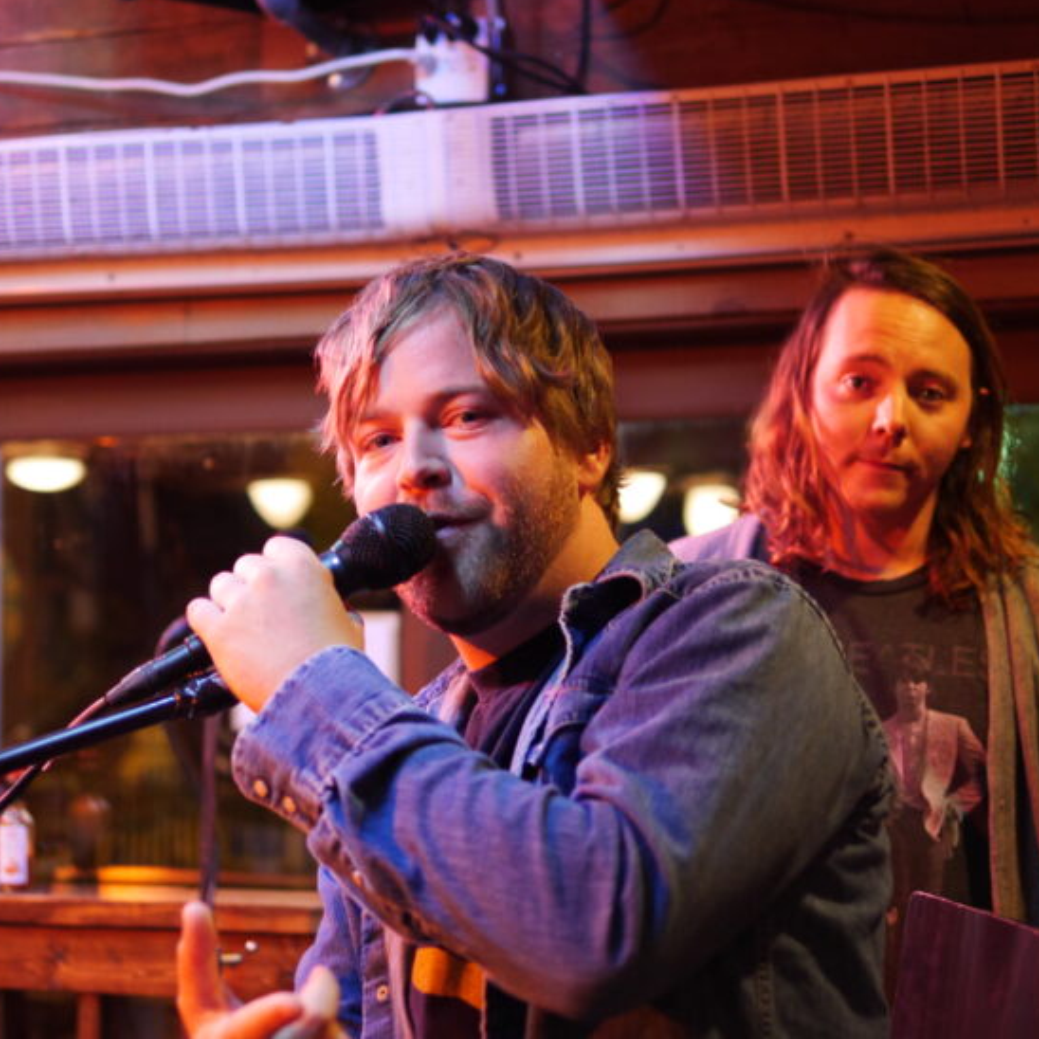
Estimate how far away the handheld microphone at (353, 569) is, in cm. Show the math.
Opposite edges: (93, 708), (437, 537)
True size across the line of sight: about 23.4 cm
Size in the image = sqrt((437 - 93)^2 + (708 - 537)^2) = 384 px
Focal length: about 2100 px
Depth = focal length * true size / size in the image = 2100 * 23.4 / 384 = 128.0 cm
